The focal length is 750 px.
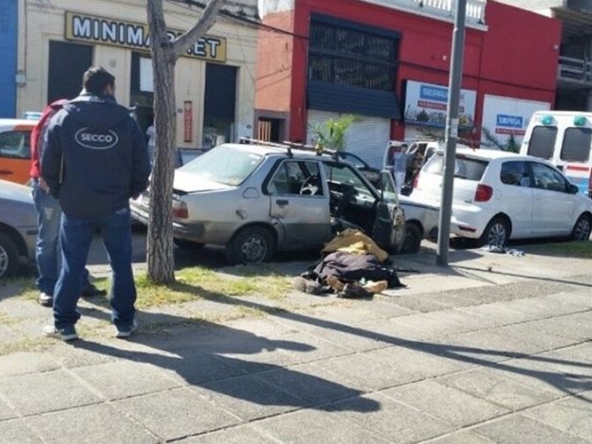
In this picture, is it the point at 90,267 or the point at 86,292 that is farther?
the point at 90,267

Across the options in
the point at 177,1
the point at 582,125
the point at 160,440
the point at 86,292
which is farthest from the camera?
the point at 177,1

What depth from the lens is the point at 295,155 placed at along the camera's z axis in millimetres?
9596

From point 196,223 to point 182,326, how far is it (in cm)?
284

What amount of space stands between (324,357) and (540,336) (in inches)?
84.9

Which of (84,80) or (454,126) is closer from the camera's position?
(84,80)

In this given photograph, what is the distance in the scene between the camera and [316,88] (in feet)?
77.3

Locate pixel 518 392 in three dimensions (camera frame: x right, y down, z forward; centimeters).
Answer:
(147, 113, 496)

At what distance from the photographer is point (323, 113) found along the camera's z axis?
23894 mm

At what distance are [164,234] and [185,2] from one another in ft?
43.1

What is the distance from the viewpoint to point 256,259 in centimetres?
923

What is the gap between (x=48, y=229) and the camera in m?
6.30

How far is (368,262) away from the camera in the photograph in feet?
26.5

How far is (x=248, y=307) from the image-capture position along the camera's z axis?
671 cm

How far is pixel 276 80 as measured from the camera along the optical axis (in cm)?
2352

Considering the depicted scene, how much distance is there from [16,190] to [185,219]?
1.87 m

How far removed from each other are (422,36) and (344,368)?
22.9 metres

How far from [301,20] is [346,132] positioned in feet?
12.5

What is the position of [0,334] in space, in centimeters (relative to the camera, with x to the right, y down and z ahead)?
(-214, 81, 550)

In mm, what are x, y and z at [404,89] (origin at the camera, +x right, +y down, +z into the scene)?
(3744, -4587, 25963)

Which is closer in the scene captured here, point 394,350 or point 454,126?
point 394,350

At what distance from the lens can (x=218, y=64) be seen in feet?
69.3

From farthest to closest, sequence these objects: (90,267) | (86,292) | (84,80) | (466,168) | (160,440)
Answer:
1. (466,168)
2. (90,267)
3. (86,292)
4. (84,80)
5. (160,440)
